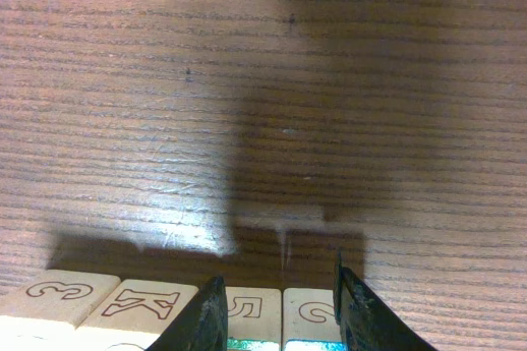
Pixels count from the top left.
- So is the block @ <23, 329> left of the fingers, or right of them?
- Left.
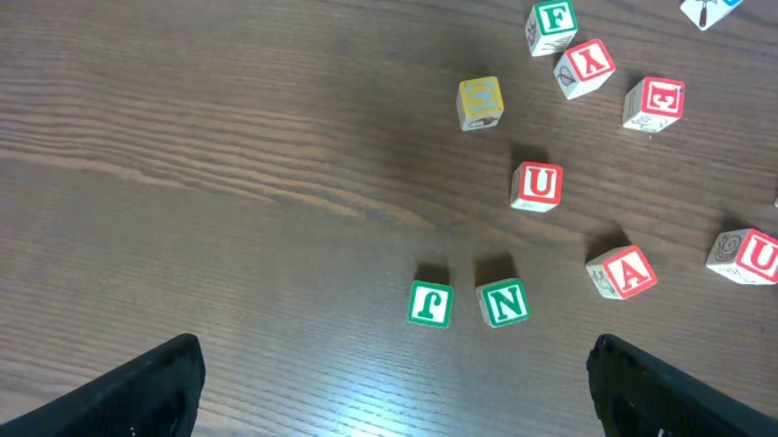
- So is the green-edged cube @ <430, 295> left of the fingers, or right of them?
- Right.
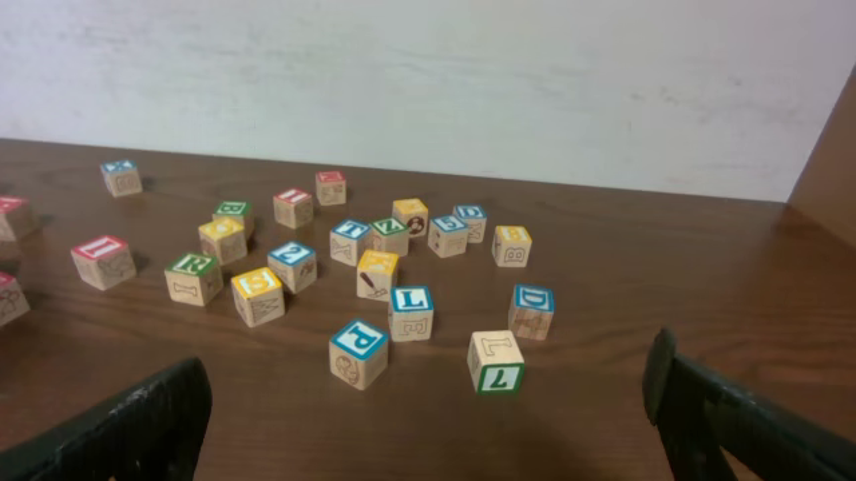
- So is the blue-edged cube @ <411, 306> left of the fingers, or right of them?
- Left.
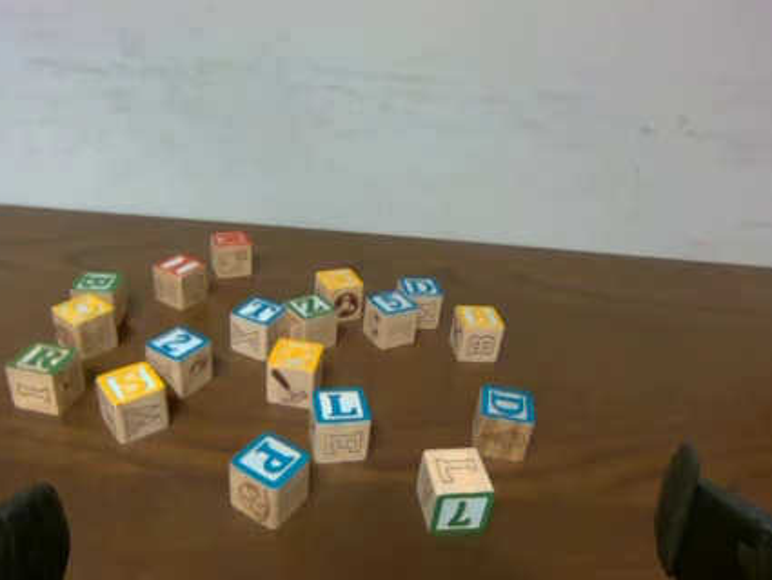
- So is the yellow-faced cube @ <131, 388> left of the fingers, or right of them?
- Left.
